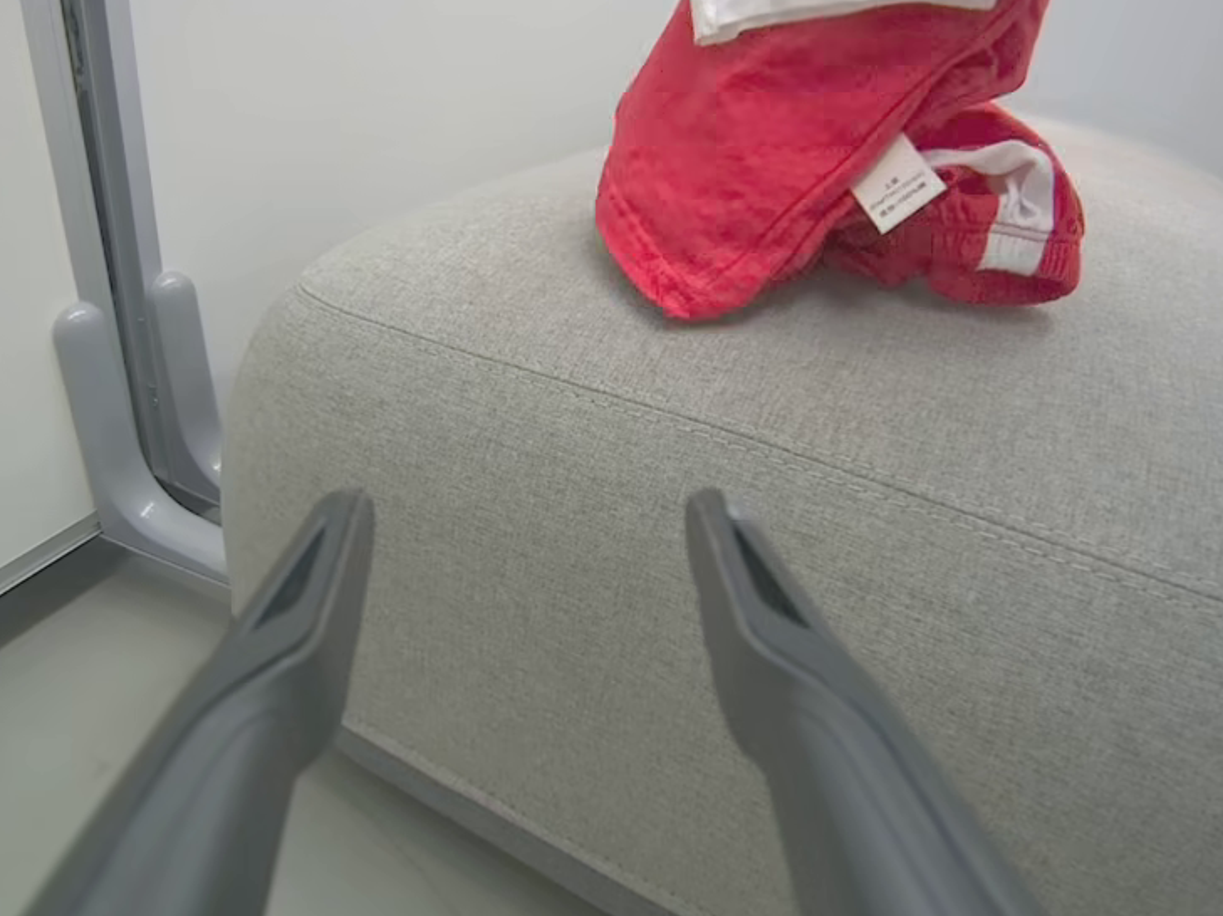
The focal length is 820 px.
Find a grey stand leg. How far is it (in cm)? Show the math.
Location: (148, 520)
Edges: (56, 330), (181, 567)
Size in the image = √((181 − 56)² + (567 − 330)²) = 268 px
Real size ≈ 19.4 cm
Depth = focal length × real size / size in the image = 820 × 19.4 / 268 = 59.4 cm
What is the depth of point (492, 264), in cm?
37.4
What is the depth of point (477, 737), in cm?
38.1
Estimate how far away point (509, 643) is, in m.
0.345
